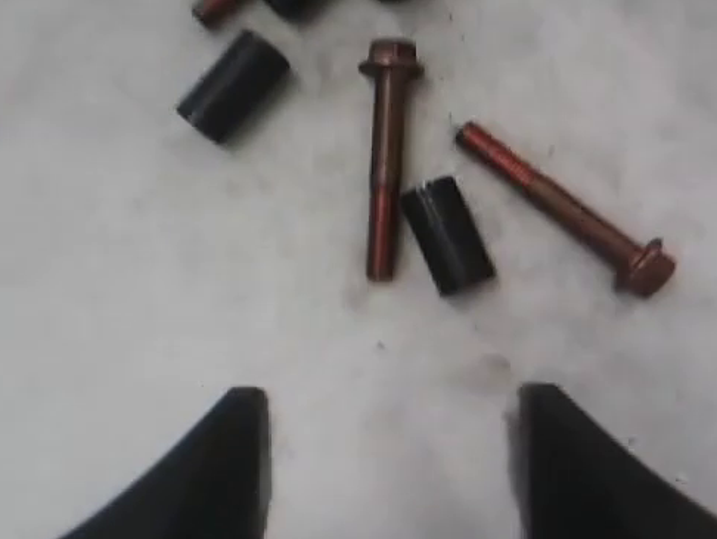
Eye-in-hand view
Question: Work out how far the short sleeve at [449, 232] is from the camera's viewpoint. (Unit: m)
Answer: 0.207 metres

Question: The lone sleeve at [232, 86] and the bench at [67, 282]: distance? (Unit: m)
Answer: 0.078 metres

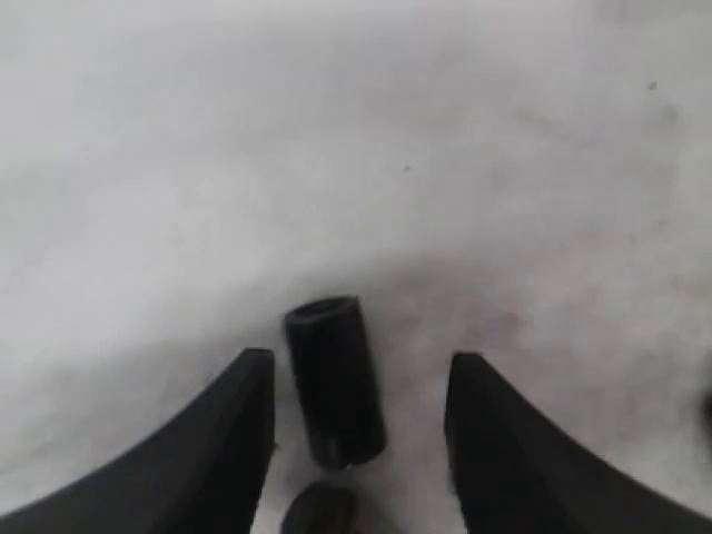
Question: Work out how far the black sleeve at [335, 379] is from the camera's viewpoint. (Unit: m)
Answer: 0.108 metres

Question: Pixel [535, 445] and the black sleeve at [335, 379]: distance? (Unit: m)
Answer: 0.041 metres

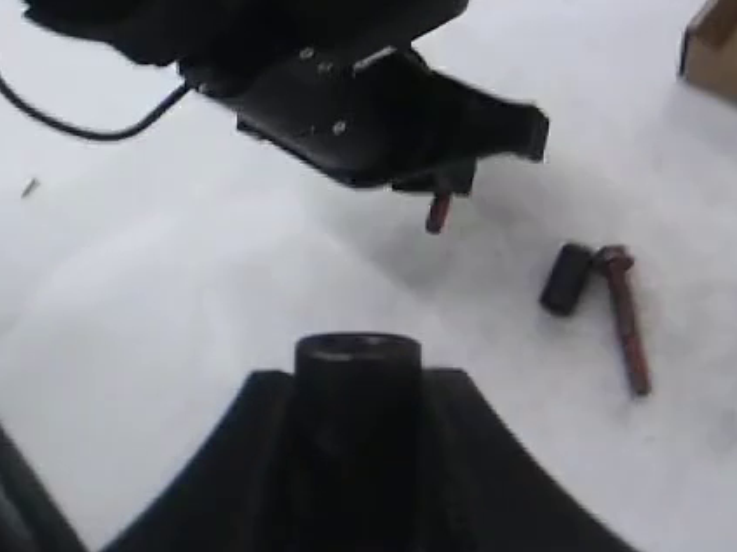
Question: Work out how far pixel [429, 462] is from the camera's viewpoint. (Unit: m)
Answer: 0.108 metres

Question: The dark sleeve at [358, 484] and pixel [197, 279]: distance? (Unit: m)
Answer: 0.403 metres

